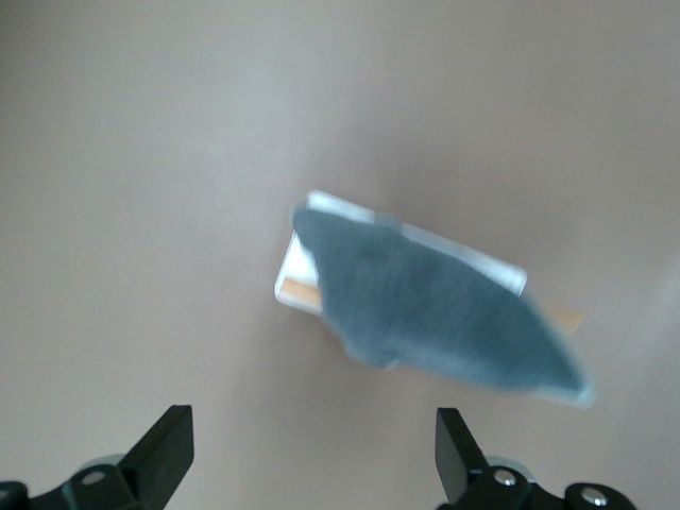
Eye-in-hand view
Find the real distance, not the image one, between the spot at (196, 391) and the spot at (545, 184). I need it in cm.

The distance is about 34.4 cm.

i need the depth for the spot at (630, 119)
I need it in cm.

About 35.3 cm from the camera.

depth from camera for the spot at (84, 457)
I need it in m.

The spot at (84, 457) sits about 0.335 m away.

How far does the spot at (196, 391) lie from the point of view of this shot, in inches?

That's 13.5 in.

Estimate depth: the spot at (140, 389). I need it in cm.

I'd say 33.3 cm.

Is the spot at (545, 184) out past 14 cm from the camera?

yep

